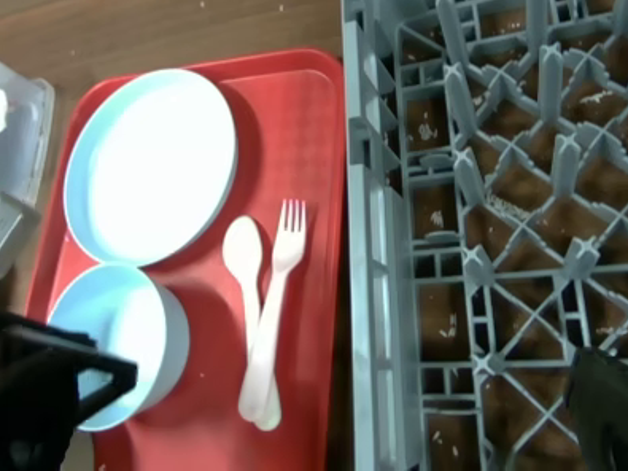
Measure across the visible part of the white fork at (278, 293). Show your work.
Actual span ≈ 15.9 cm
Opposite edges: (250, 421), (299, 200)
Apparent span = √((299 - 250)² + (421 - 200)²) = 226 px
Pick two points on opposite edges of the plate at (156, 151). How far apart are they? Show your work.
Actual span ≈ 18.4 cm
Opposite edges: (77, 243), (223, 96)
Apparent span = √((223 - 77)² + (243 - 96)²) = 207 px
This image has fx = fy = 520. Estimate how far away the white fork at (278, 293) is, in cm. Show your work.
Depth = focal length × actual span / apparent span = 520 × 15.9 / 226 = 36.6 cm
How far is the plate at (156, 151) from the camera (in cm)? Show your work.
Depth = focal length × actual span / apparent span = 520 × 18.4 / 207 = 46.2 cm
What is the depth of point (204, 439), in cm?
37.2
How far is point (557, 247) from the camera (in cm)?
31.8
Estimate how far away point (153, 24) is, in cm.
53.5
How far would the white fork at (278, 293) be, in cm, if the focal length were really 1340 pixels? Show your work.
Depth = focal length × actual span / apparent span = 1340 × 15.9 / 226 = 94.3 cm
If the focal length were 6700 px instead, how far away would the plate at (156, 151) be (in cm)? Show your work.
Depth = focal length × actual span / apparent span = 6700 × 18.4 / 207 = 595.6 cm
